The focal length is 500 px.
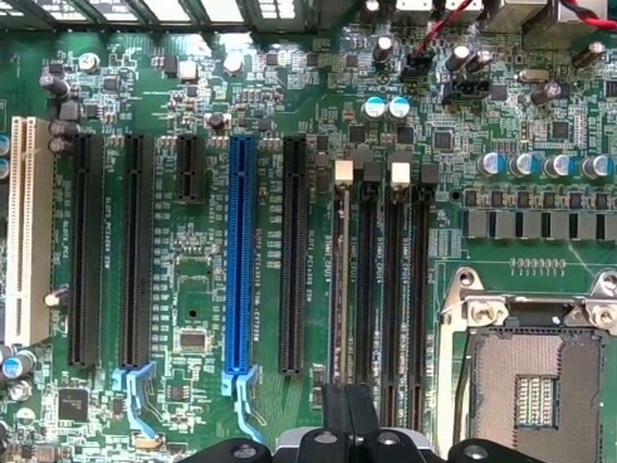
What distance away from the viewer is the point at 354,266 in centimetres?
19.5

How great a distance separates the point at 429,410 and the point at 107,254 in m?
0.14

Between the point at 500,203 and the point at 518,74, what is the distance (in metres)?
0.05

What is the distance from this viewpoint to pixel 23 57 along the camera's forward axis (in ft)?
0.64

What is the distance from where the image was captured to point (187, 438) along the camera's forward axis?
0.654ft

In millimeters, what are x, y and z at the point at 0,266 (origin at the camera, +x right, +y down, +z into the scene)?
(-124, 14, 198)

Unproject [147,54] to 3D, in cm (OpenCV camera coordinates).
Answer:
(-6.5, -7.1, 19.6)

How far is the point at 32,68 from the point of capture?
19.6 cm

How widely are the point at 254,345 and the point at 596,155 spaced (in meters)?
0.15

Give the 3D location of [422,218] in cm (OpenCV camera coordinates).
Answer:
(4.4, -0.5, 19.3)

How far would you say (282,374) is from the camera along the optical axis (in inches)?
7.75

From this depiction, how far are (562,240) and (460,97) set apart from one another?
0.226 feet

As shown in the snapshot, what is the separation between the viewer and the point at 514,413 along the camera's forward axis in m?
0.20

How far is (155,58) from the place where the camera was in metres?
0.20

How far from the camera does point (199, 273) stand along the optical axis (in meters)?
0.20

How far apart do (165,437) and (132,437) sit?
0.01m

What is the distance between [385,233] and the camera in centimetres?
19.4

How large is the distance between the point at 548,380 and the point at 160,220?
0.542ft
